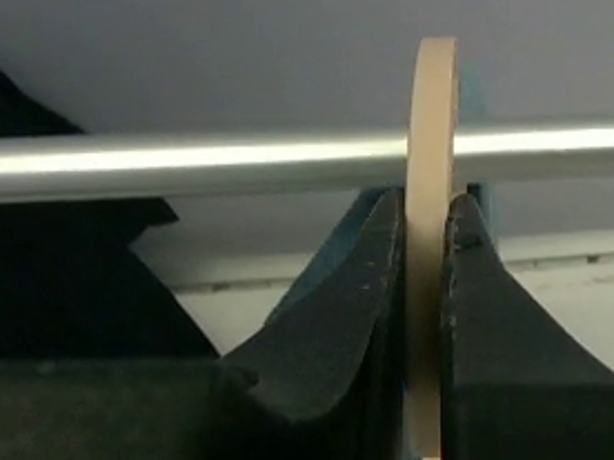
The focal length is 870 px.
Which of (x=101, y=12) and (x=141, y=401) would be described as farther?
(x=101, y=12)

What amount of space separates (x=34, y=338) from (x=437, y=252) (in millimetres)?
435

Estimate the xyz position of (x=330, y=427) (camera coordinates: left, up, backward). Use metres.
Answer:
(-0.002, -0.016, -0.073)

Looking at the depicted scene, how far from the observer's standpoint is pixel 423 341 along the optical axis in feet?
0.42

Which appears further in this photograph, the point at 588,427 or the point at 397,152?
the point at 397,152

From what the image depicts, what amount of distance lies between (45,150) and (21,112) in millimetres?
310

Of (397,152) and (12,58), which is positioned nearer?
(397,152)

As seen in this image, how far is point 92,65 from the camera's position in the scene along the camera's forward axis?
565mm

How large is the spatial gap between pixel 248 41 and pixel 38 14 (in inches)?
4.73

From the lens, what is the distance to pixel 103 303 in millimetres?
590

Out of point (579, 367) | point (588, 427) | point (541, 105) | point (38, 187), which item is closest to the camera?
point (588, 427)

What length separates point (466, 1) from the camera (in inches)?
19.66

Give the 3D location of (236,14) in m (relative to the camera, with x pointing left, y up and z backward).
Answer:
(0.041, 0.128, -0.520)

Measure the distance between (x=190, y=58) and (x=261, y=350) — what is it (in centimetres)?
48.3

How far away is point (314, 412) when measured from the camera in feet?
0.24

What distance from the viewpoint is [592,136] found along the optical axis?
9.77 inches

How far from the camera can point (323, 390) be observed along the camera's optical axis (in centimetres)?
8.0

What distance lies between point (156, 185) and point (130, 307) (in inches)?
13.81

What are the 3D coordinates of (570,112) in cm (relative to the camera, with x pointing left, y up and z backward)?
(-18.2, 8.1, -57.9)

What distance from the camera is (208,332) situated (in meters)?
0.70

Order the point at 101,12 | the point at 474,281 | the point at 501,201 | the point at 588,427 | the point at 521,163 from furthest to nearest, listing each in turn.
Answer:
the point at 501,201 → the point at 101,12 → the point at 521,163 → the point at 474,281 → the point at 588,427

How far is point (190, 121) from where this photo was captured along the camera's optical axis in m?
0.61

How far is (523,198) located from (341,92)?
0.611 ft
